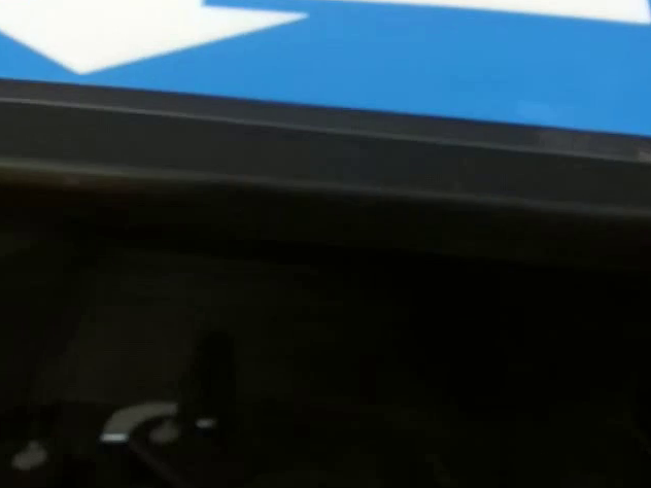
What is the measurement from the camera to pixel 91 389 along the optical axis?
1.661 feet

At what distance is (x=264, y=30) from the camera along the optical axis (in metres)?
0.177

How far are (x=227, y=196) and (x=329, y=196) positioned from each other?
0.070 ft

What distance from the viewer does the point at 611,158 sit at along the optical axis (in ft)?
0.522

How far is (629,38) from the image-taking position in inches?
7.08

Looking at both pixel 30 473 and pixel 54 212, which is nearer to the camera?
pixel 30 473

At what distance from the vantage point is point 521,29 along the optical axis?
0.591 feet

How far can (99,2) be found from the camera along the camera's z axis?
0.592 ft

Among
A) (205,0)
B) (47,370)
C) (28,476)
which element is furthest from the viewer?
(47,370)

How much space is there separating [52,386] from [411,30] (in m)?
0.412

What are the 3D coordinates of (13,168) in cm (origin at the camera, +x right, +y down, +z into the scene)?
(-6.5, -1.6, 15.5)

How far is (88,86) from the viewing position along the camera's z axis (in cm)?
16.5

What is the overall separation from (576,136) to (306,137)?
0.057 metres

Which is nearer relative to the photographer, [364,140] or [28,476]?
[28,476]

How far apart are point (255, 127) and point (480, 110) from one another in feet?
0.160

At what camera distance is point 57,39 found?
0.173m

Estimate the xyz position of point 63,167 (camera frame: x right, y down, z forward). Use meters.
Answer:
(-0.054, -0.016, 0.155)

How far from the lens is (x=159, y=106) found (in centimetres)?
16.2

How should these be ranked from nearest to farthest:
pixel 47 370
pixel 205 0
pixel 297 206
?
pixel 297 206 < pixel 205 0 < pixel 47 370

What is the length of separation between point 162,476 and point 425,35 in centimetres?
11.9

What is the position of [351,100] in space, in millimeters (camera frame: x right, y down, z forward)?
(6, -31, 165)

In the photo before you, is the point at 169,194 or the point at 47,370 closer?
the point at 169,194

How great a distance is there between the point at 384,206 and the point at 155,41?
0.221ft
